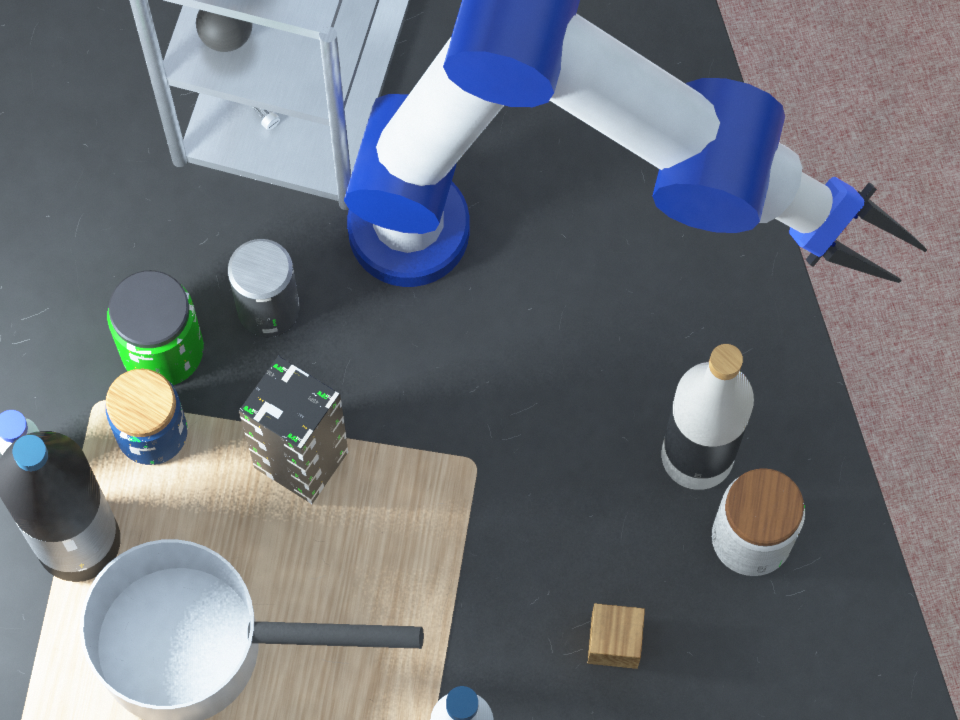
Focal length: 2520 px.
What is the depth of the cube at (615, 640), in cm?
256.3
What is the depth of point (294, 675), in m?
2.55
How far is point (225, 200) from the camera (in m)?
2.72
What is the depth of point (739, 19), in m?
3.77
